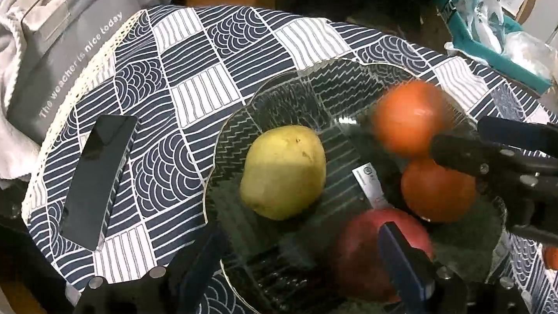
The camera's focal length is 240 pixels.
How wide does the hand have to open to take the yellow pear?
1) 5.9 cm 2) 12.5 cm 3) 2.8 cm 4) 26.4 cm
1
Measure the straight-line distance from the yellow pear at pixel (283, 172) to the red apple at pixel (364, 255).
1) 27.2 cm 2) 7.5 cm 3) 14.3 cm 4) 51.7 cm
2
